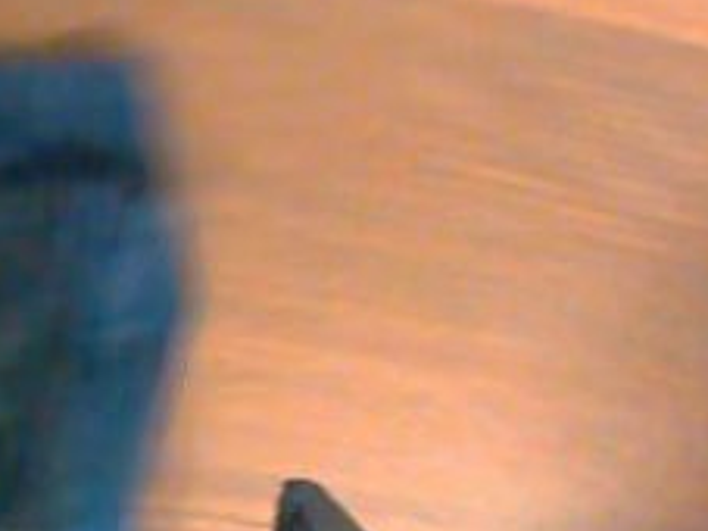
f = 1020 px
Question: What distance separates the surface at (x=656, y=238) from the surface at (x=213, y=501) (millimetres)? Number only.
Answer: 235

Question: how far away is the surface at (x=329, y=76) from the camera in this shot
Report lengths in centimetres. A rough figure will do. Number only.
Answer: 46

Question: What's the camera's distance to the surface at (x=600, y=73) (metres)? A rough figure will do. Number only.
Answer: 0.50

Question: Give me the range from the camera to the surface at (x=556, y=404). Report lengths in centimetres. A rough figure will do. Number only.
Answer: 48

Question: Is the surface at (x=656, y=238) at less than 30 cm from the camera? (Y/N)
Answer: N

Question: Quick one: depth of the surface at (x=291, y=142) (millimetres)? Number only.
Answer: 451

